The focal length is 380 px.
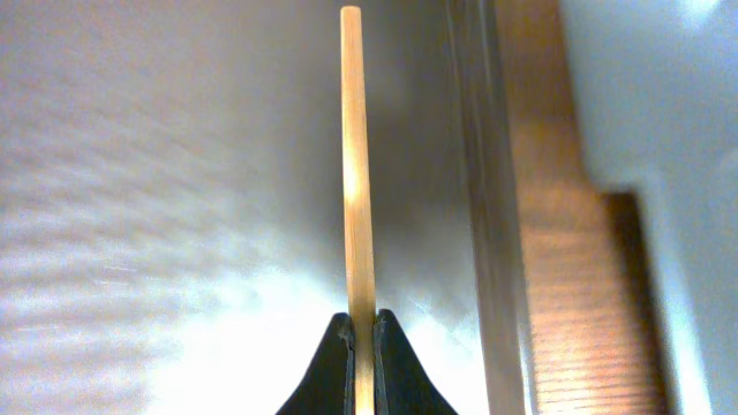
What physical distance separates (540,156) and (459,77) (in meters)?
0.04

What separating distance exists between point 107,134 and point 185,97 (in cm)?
3.7

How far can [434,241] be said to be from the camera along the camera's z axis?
0.487ft

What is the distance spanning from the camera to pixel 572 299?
0.15 m

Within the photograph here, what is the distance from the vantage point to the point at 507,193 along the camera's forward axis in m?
0.15

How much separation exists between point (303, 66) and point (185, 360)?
13.1cm

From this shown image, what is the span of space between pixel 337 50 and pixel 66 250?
143 mm

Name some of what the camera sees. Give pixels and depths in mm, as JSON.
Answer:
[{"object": "chopstick", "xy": [356, 173], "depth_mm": 94}]

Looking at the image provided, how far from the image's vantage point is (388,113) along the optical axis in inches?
6.00

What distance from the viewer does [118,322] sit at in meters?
0.15

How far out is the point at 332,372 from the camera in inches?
2.58

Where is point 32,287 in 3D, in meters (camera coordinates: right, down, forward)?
(-0.142, 0.035, 0.158)

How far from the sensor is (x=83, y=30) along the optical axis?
0.535 ft

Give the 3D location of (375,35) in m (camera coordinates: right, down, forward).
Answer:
(0.004, -0.071, 0.154)

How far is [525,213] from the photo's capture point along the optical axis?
14.9 centimetres
